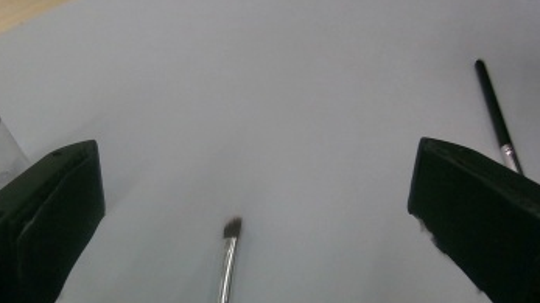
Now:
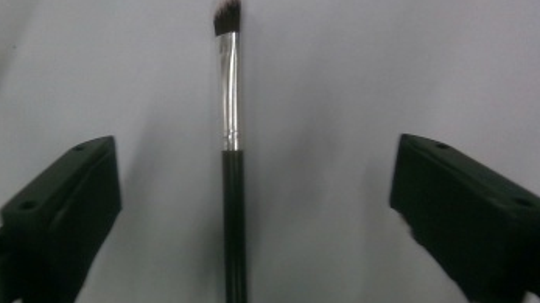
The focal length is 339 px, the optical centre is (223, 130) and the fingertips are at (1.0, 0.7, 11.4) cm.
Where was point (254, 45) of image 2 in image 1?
[247, 249]
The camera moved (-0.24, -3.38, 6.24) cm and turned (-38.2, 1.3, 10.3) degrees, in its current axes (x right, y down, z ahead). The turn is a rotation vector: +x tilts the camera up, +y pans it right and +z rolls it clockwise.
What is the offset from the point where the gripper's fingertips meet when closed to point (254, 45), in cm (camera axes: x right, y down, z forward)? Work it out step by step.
Same point in image 1: (247, 249)
Lens distortion: small
With the camera's turn undone = (247, 249) rotated by (38.2, -1.3, -10.3) degrees = (239, 10)
Shift in y = 10 - 45 = -35 px
Pixels from centre = 10 - 130 = -120 px
Depth = (focal length * move down - pixels from centre * move ahead) / shift = (339 * (-3.38) - (-120) * 6.24) / (-35) = (-1145.82 - (-748.8)) / (-35) = -397.02 / (-35) = 11.3 cm
Right of the camera = (x - centre x) * depth / focal length = (254 - 223) * 11.3 / 339 = 1.0 cm
Down from the camera = (y - centre y) * depth / focal length = (45 - 130) * 11.3 / 339 = -2.8 cm
Offset = (right, down, depth) - fingertips = (1.0, -2.8, 11.3) - (1.0, 0.7, 11.4) = (0.0, -3.5, -0.1) cm
Would closing now pinch that exact spot? no
